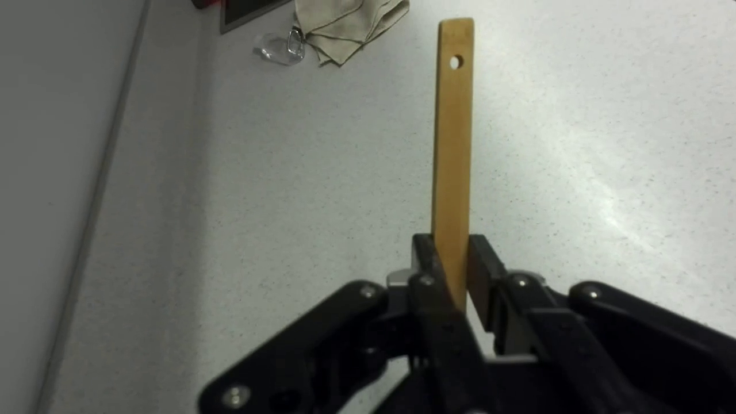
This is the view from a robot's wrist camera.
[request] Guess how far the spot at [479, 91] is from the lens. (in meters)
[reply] 0.452 meters
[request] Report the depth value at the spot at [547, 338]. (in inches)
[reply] 3.7 inches
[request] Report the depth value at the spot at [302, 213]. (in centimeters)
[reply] 44.4 centimeters
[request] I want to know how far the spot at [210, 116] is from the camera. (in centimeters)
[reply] 60.1 centimeters
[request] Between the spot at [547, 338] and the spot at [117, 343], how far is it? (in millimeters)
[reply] 383 millimeters
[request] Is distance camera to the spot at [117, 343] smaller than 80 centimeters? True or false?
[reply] True
